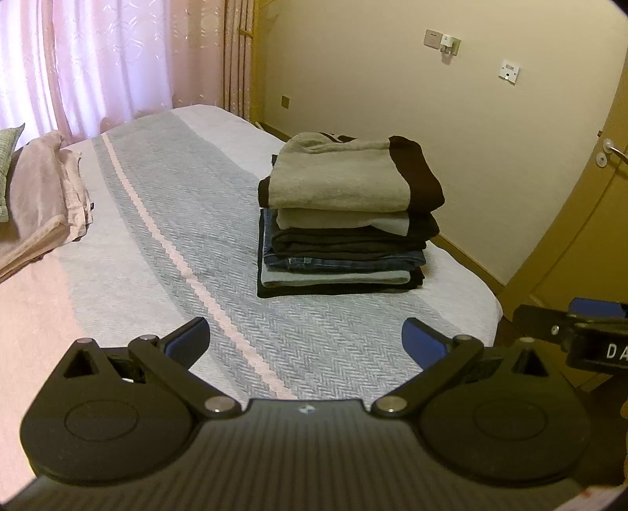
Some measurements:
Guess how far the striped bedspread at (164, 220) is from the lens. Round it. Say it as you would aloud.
two feet
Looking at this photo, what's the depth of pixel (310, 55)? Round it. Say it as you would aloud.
six feet
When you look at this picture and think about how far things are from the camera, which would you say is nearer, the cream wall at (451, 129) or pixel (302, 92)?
the cream wall at (451, 129)
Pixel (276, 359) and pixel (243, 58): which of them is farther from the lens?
pixel (243, 58)
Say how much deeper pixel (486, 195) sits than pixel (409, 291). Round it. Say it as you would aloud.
three feet
